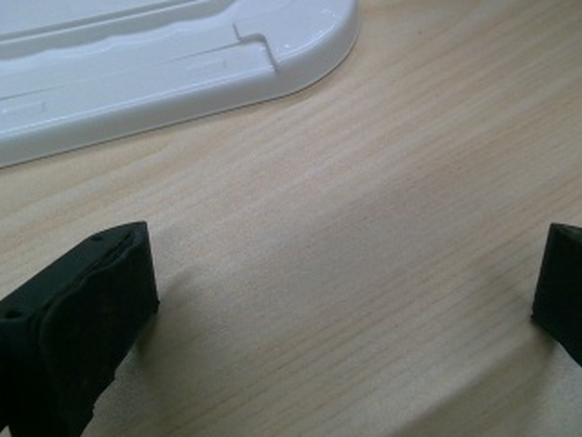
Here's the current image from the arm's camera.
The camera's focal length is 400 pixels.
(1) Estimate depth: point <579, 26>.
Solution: ~13.9cm
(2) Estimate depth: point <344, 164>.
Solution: ~11.7cm
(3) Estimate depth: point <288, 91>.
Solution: ~12.8cm
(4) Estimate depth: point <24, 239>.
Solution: ~11.2cm
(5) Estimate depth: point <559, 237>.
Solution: ~7.6cm
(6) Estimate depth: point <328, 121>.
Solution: ~12.5cm
